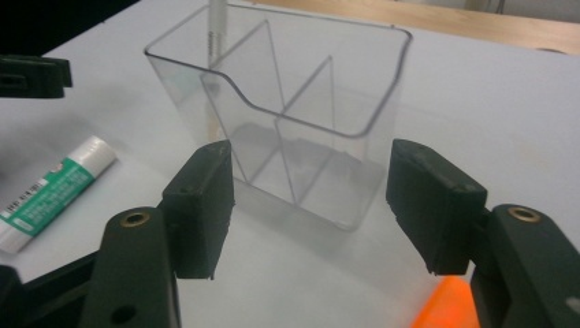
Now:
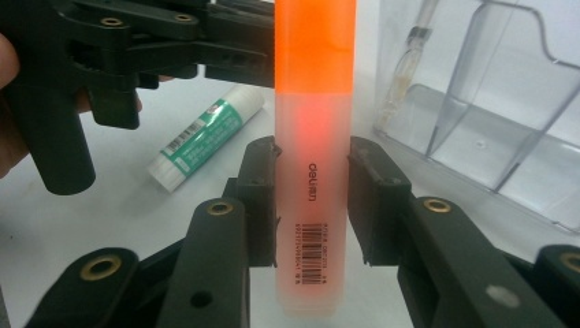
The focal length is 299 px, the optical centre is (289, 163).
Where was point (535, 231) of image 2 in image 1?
[324, 233]
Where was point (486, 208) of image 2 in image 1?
[290, 220]
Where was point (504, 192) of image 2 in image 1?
[303, 205]
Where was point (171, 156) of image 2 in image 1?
[8, 218]
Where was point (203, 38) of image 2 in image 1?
moved
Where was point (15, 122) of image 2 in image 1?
out of view
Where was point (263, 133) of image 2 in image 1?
[115, 182]
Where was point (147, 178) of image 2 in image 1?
out of view
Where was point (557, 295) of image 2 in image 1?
on the gripper
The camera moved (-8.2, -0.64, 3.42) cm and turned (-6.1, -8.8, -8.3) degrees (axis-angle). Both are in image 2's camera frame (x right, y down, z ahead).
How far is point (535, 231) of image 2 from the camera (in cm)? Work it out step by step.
Match in image 1: (324, 233)
Lens distortion: small
Without the rotation = (324, 233) rotated by (6.1, 8.8, 8.3) degrees = (362, 209)
Parallax in x = 362 − 535 = -173 px
Pixels from centre = 362 − 289 = 73 px
Depth = (focal length × move right − pixels from centre × move ahead) ÷ parallax = (299 × (-8.2) − 73 × 3.42) ÷ (-173) = (-2451.8 − 249.66) ÷ (-173) = -2701.46 ÷ (-173) = 15.6 cm
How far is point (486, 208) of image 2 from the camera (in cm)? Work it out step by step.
Match in image 1: (290, 220)
Lens distortion: small
Without the rotation = (290, 220) rotated by (6.1, 8.8, 8.3) degrees = (330, 191)
Parallax in x = 330 − 486 = -156 px
Pixels from centre = 330 − 289 = 41 px
Depth = (focal length × move right − pixels from centre × move ahead) ÷ parallax = (299 × (-8.2) − 41 × 3.42) ÷ (-156) = (-2451.8 − 140.22) ÷ (-156) = -2592.02 ÷ (-156) = 16.6 cm
